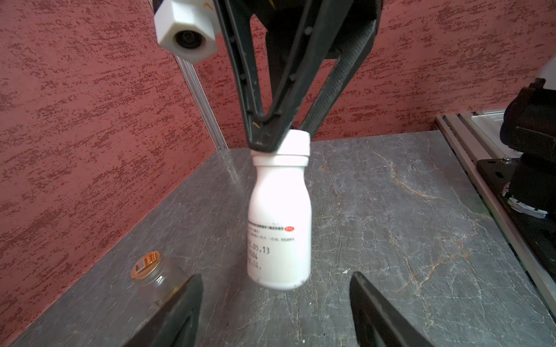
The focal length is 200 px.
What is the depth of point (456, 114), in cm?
50.2
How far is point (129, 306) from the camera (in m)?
0.322
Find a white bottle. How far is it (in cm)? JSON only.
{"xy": [280, 224], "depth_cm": 9.1}
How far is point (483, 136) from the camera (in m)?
0.406
